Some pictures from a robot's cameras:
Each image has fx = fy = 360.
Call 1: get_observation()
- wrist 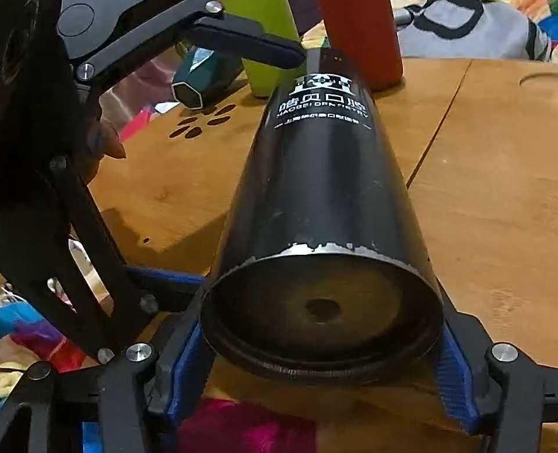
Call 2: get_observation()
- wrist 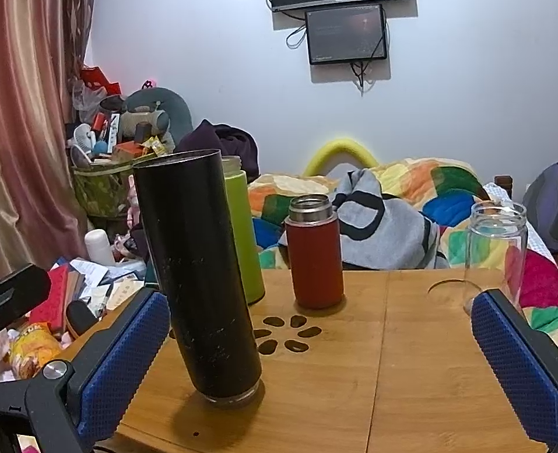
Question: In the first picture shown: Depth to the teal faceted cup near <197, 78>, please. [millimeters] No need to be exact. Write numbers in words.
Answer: Three hundred ninety-two millimetres.

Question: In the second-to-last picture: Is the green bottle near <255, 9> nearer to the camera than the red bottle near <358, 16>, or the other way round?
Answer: The red bottle.

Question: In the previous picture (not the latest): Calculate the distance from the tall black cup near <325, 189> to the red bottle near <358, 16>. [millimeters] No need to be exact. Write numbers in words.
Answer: Two hundred thirty-nine millimetres.

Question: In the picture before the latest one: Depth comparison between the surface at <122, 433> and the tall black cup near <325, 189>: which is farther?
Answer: The tall black cup near <325, 189>.

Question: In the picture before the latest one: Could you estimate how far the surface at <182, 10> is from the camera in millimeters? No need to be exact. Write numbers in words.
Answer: One hundred thirty-three millimetres.

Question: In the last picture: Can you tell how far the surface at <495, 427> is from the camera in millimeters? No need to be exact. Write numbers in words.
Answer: Two hundred fifteen millimetres.

